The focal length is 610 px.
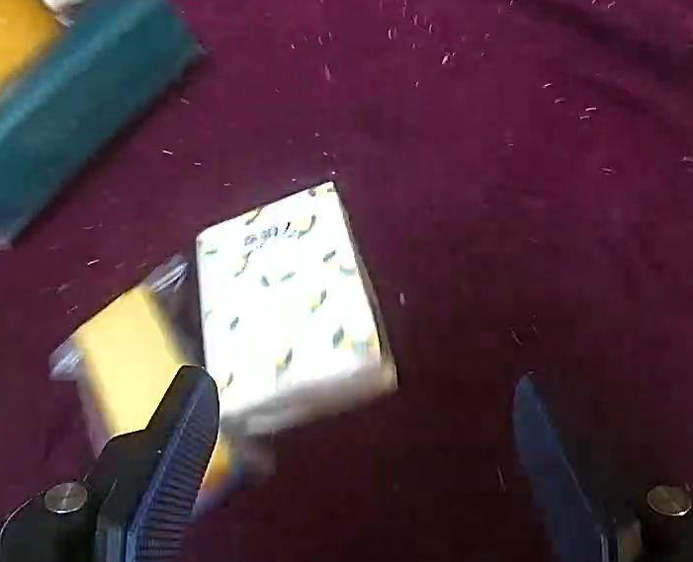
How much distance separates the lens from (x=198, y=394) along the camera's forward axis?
0.11 m

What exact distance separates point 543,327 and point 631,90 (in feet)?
0.36

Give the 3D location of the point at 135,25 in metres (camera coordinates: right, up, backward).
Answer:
(-0.100, 0.118, -0.256)

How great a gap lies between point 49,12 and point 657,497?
367 millimetres

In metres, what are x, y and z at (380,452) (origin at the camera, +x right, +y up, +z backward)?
(0.010, -0.052, -0.179)

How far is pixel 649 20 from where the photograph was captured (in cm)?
23.2

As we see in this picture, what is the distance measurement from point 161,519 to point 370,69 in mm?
232

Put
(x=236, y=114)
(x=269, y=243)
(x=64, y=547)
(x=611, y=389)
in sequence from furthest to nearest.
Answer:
(x=236, y=114) > (x=269, y=243) > (x=611, y=389) > (x=64, y=547)

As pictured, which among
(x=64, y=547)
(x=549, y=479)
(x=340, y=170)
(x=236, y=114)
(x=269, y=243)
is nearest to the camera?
(x=64, y=547)

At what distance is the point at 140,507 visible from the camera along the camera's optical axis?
0.08 m

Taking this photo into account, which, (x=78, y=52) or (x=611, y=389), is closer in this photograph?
(x=611, y=389)

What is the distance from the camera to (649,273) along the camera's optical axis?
18.0 cm

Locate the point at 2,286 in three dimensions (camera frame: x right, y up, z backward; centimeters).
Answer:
(-17.2, -0.6, -27.1)

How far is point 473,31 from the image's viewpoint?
26.4 cm

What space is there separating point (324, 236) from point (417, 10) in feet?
0.51

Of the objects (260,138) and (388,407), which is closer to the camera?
(388,407)

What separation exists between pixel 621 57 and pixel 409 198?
11.3cm

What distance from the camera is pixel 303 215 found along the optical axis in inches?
8.01

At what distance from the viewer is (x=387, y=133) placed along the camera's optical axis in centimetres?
24.5

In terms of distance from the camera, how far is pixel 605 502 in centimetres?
7.6

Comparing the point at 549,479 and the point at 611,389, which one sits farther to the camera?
the point at 611,389

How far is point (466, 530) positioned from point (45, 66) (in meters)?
0.27

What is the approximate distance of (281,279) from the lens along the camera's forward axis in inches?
7.61
